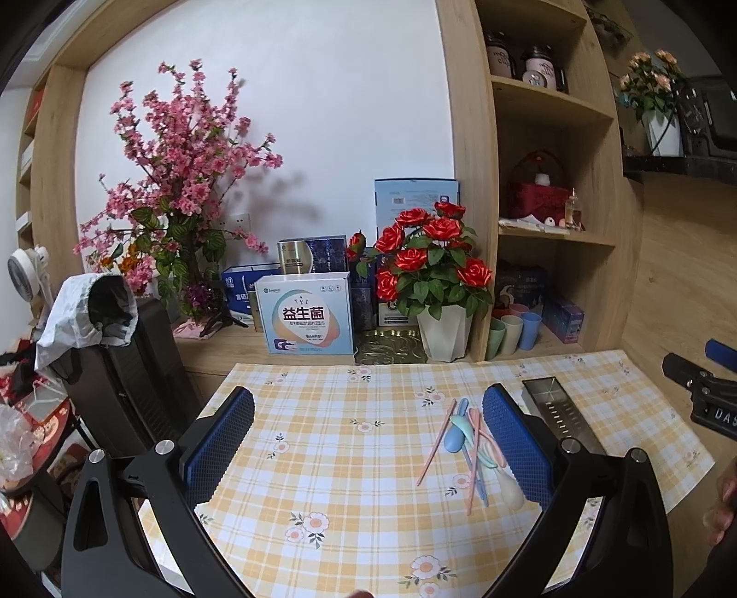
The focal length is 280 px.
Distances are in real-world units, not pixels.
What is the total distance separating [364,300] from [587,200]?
0.824m

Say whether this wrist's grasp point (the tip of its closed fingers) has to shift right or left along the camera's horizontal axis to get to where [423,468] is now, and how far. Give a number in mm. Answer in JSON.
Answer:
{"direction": "right", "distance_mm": 96}

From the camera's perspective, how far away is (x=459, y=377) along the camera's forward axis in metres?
0.656

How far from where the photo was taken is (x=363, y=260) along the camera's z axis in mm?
690

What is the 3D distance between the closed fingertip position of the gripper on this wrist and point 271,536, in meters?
0.368

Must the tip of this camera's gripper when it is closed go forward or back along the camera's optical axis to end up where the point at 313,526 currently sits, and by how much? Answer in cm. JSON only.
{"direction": "forward", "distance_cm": 18.7}

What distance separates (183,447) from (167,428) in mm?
841

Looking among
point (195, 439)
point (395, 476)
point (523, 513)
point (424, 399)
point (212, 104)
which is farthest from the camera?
point (212, 104)

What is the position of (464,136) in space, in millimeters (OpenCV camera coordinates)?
(286, -497, 691)

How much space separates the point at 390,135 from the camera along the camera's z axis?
0.844m

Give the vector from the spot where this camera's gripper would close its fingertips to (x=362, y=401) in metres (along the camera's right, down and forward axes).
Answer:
(-0.008, 0.174, 0.465)

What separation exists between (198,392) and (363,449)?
2.212 feet

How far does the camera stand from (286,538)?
29.3 cm

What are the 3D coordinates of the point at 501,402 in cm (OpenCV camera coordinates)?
(5.2, 3.7, 9.5)

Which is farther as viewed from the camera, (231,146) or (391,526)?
(231,146)

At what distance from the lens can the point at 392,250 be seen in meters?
0.614

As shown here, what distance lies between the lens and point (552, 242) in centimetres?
90.0

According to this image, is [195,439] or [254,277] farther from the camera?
[254,277]

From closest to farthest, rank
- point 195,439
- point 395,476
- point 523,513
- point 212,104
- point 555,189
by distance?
1. point 195,439
2. point 523,513
3. point 395,476
4. point 555,189
5. point 212,104

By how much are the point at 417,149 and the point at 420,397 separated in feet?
2.570

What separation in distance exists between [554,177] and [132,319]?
53.32 inches

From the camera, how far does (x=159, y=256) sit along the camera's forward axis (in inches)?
33.98

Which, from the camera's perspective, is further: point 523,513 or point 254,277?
point 254,277

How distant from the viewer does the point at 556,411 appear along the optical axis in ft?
1.609

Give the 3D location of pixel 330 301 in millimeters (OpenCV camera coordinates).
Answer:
(-100, -12, 776)

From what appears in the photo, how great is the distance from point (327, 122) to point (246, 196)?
1.350 feet

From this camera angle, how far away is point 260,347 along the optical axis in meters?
0.893
